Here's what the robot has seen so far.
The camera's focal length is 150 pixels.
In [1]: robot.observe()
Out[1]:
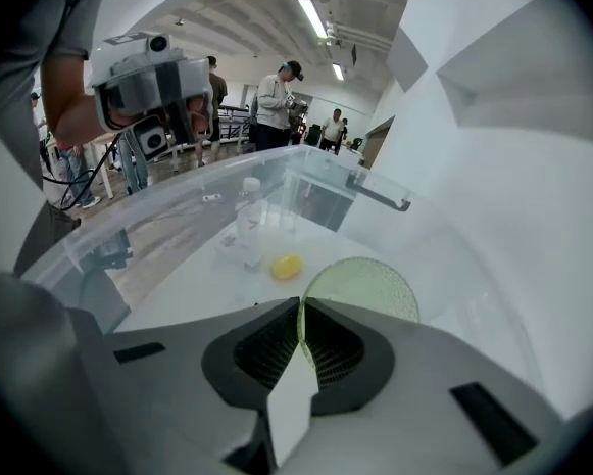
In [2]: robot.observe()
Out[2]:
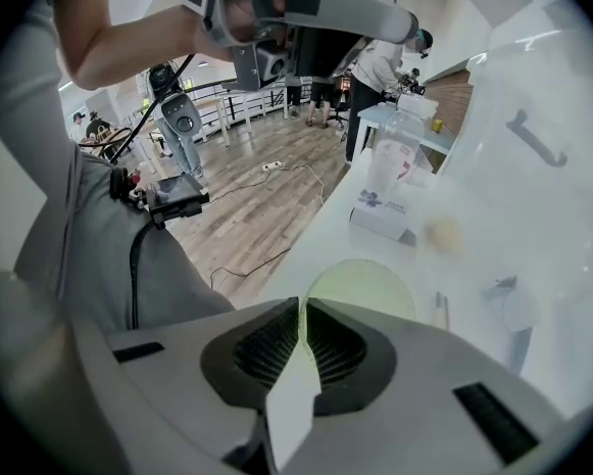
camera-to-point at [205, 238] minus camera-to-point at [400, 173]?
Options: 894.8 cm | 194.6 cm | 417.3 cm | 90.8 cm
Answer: 90.8 cm
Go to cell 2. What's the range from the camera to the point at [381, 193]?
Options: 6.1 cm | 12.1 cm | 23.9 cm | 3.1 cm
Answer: 23.9 cm
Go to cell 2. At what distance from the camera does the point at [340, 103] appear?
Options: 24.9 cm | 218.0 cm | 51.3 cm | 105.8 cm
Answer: 218.0 cm
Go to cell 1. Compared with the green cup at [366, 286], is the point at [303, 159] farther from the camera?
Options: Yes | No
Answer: Yes
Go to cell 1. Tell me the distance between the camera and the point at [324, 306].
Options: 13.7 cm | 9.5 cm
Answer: 9.5 cm
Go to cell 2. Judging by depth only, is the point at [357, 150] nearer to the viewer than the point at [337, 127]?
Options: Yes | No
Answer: Yes
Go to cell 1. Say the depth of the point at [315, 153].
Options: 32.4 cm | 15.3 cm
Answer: 32.4 cm
